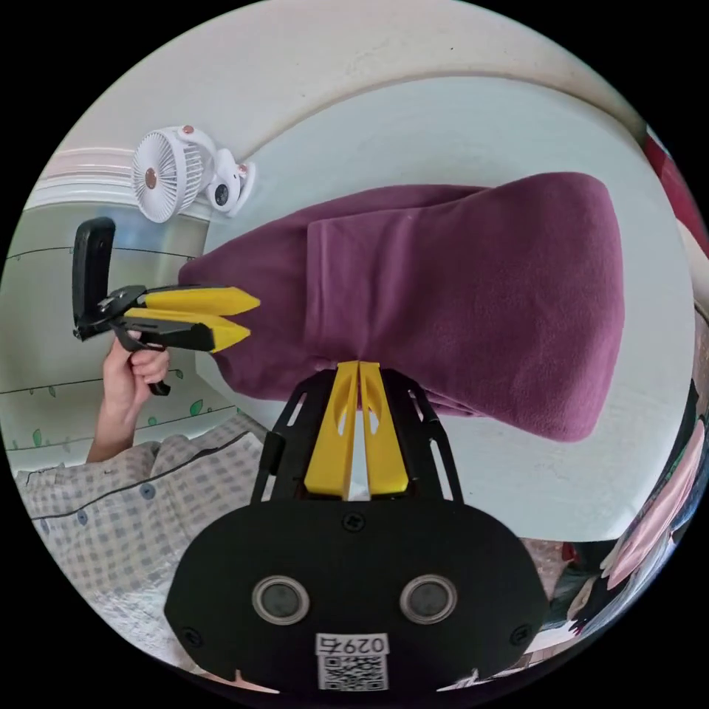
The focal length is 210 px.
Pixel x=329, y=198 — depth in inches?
From the lens, pixel x=329, y=198 is about 8 inches away.
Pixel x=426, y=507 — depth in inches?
From the lens, pixel x=426, y=507 is about 2 inches away.
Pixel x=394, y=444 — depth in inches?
From the lens, pixel x=394, y=444 is about 3 inches away.
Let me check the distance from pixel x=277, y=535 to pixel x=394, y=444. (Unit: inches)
Pixel x=277, y=535 and pixel x=394, y=444 sit about 2 inches from each other.
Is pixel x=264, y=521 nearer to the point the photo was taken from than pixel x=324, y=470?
Yep.
